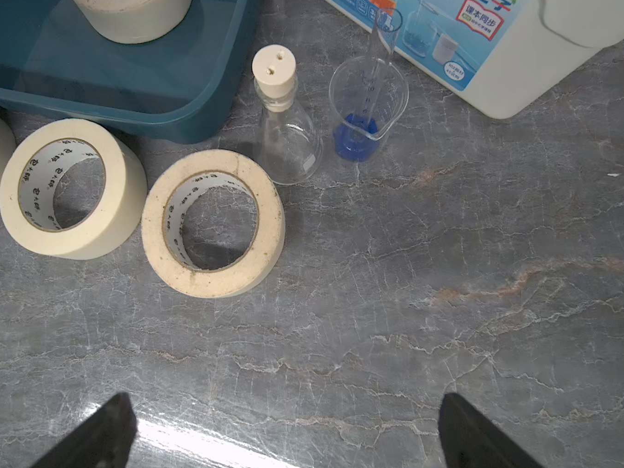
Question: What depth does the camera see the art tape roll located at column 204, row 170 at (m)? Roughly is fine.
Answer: 0.26 m

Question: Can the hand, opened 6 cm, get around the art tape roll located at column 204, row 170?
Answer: no

